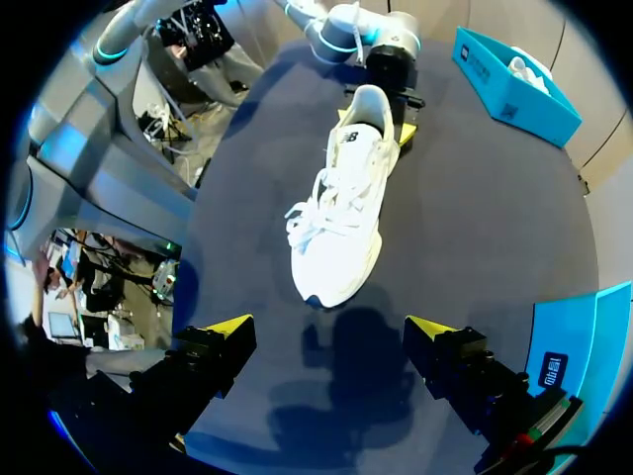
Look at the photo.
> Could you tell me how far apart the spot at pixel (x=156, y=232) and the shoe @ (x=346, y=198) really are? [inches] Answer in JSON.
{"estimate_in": 27.4}
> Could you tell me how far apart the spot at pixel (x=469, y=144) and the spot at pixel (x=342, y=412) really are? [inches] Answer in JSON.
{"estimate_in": 19.5}
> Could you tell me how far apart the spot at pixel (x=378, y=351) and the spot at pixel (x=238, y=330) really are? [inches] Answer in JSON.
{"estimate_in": 8.3}
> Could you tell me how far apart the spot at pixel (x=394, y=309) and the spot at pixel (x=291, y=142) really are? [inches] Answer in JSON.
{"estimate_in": 13.3}
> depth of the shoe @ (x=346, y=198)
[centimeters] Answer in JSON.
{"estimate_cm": 22.7}
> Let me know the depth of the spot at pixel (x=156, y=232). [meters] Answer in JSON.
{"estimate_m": 0.539}
